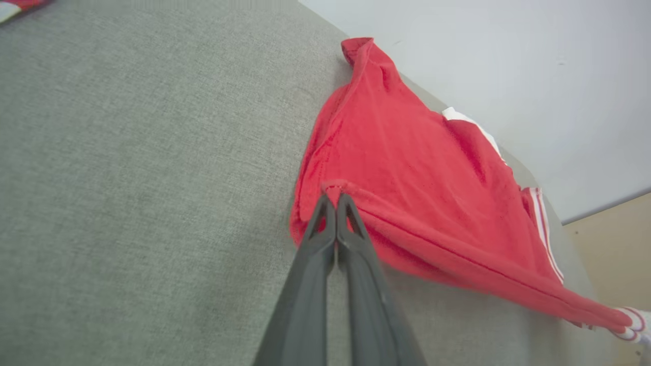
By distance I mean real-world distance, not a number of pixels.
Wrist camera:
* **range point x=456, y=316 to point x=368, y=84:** 10.0 inches.
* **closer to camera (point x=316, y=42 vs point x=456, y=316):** Point x=456, y=316.
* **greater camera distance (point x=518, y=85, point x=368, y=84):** Point x=518, y=85.
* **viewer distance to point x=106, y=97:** 5.4 inches.
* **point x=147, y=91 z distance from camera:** 6.0 inches.
